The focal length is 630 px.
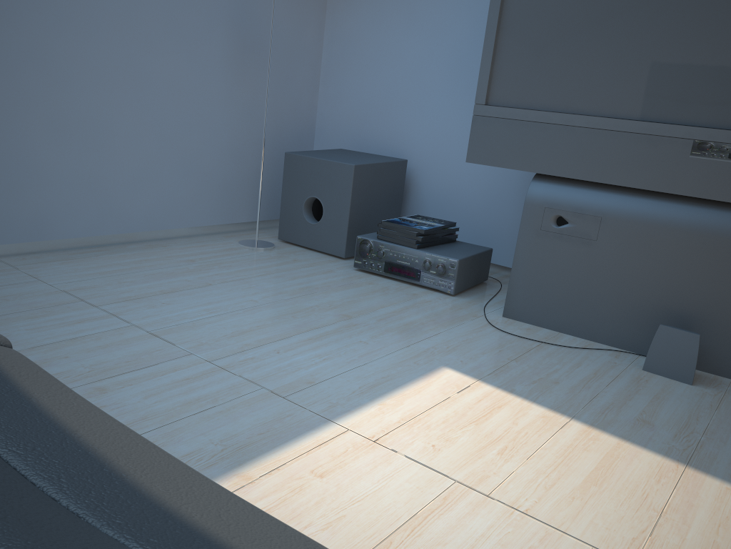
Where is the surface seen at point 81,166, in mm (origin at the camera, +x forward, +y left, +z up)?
(2345, 1054, 401)

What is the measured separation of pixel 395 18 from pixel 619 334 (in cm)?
180

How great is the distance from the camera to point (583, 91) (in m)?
1.98

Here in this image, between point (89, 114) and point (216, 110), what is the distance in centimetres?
59

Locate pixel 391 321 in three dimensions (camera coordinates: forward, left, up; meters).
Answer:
(1.99, -0.08, -0.15)

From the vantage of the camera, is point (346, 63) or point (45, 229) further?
point (346, 63)

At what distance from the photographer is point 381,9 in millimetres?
2975

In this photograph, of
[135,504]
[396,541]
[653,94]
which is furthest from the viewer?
[653,94]

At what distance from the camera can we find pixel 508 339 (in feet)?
6.42

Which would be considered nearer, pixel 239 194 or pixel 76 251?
pixel 76 251

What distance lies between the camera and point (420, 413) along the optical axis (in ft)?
4.59

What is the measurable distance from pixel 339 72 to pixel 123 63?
1132 mm

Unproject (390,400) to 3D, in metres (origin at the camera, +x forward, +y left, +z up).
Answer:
(1.44, -0.06, -0.29)

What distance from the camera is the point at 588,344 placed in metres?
2.00

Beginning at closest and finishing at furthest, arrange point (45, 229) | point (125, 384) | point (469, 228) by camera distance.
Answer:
point (125, 384), point (45, 229), point (469, 228)

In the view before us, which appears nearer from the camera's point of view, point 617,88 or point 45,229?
point 617,88

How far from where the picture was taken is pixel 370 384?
1517 millimetres

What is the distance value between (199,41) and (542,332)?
1798 mm

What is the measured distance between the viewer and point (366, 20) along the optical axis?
3.03 m

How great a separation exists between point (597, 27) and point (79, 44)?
174 centimetres

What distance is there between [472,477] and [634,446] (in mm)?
429

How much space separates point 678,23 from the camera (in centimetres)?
182

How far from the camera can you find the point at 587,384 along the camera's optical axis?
167 centimetres
